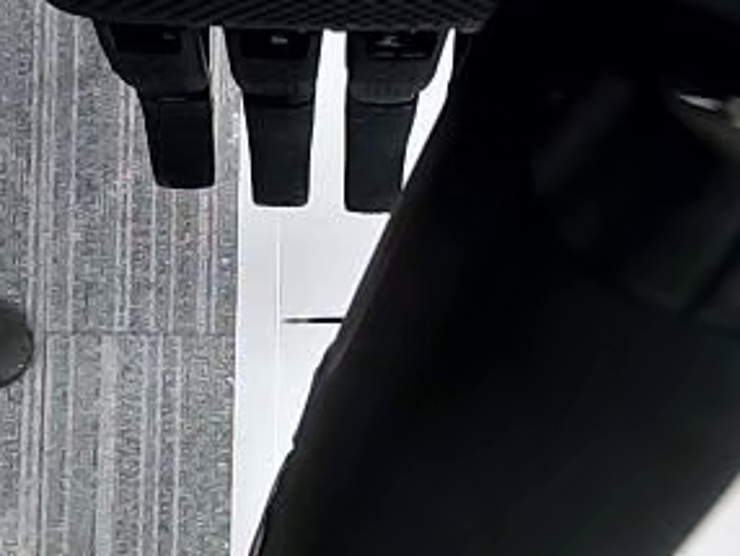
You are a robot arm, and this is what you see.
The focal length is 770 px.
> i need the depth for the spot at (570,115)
It's 40 millimeters away.
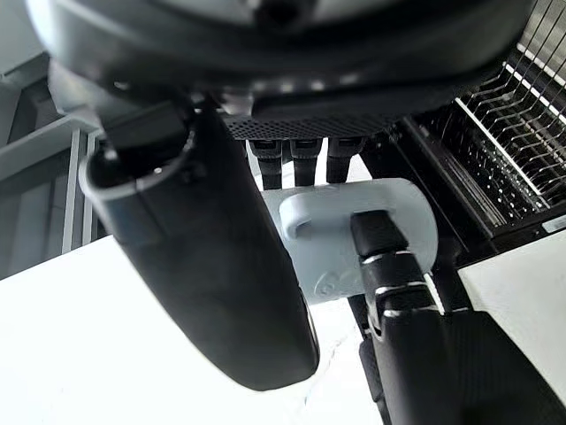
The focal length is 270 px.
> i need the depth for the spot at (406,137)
It's 481 millimeters away.
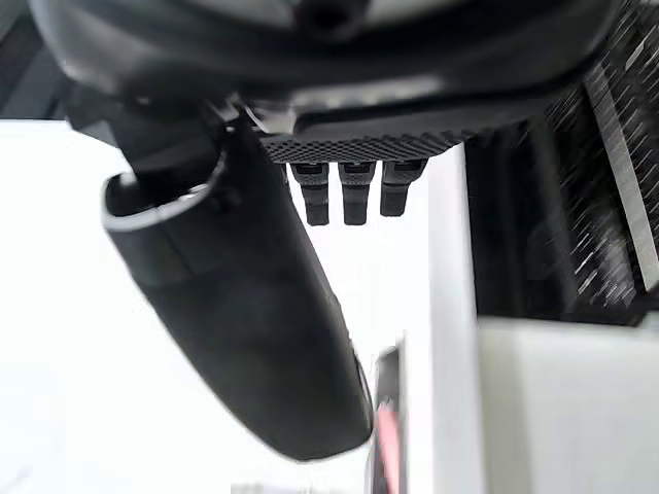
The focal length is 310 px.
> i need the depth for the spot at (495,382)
It's 273 millimeters away.
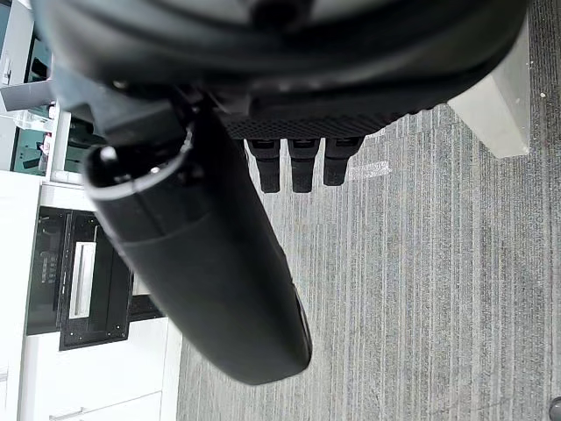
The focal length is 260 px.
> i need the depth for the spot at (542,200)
It's 493 millimeters away.
